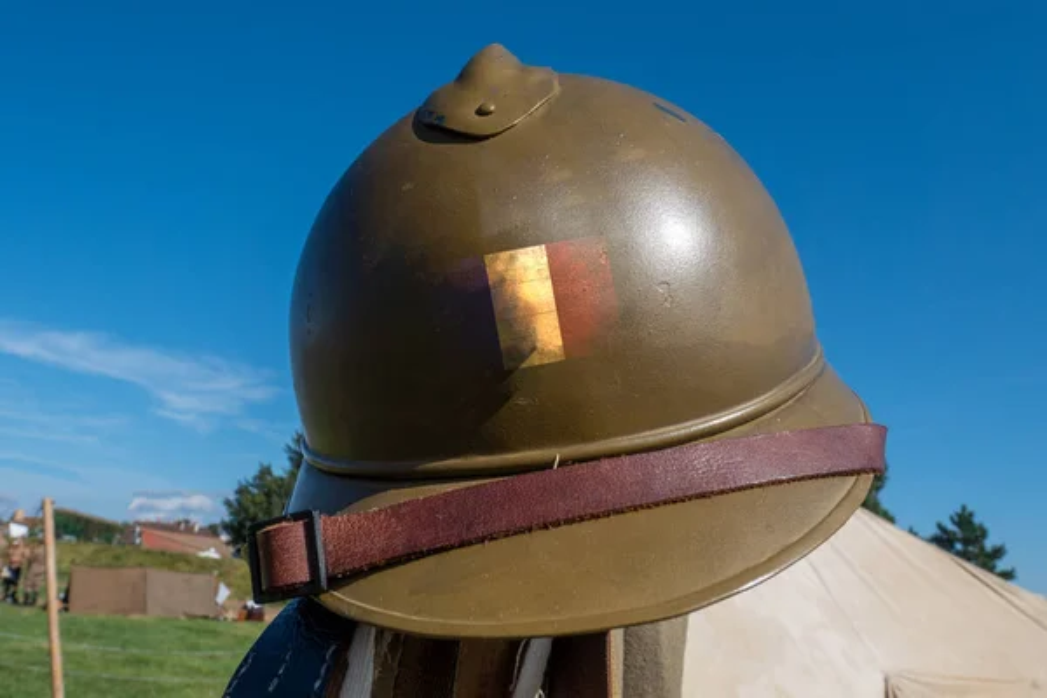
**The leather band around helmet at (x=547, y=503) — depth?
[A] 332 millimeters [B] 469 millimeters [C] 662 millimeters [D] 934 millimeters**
B

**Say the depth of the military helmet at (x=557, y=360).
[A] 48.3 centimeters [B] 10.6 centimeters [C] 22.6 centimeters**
A

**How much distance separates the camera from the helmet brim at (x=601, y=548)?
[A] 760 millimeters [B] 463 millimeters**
B

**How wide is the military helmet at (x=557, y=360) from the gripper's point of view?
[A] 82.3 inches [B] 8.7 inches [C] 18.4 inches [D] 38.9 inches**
B

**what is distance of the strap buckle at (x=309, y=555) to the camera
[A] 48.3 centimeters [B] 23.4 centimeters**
A

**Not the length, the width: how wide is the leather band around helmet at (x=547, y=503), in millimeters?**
18 millimeters

